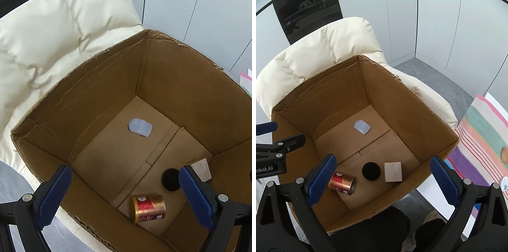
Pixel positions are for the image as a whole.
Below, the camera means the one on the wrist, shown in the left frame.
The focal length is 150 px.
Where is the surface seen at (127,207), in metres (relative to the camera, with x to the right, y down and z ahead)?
(0.003, 0.184, 0.299)

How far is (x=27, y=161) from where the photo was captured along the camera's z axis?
0.125 metres

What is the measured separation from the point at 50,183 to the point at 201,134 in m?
0.353

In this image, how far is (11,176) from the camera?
692mm

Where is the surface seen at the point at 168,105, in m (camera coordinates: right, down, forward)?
(0.106, -0.051, 0.353)

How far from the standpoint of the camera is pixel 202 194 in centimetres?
7.3

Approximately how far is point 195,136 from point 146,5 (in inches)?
48.49

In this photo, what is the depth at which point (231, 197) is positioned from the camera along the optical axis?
0.182 metres

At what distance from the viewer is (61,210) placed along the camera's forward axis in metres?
0.199

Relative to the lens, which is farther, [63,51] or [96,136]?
[96,136]

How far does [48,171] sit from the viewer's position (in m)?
0.156

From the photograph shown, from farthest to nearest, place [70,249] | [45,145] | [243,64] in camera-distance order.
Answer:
[243,64], [70,249], [45,145]

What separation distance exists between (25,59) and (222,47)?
1.235 meters

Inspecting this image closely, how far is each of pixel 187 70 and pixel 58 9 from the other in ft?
0.972

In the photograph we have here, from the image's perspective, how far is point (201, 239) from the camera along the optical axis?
0.163 m

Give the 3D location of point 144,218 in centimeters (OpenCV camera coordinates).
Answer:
(3.6, 17.9, 24.3)

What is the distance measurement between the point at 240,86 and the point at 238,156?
146 millimetres

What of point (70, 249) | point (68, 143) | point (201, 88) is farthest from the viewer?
point (70, 249)

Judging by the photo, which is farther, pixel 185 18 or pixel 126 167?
pixel 185 18

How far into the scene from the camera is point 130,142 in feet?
1.186

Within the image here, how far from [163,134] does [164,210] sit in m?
0.189

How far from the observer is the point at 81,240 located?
0.598ft

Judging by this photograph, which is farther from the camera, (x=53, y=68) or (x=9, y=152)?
(x=53, y=68)
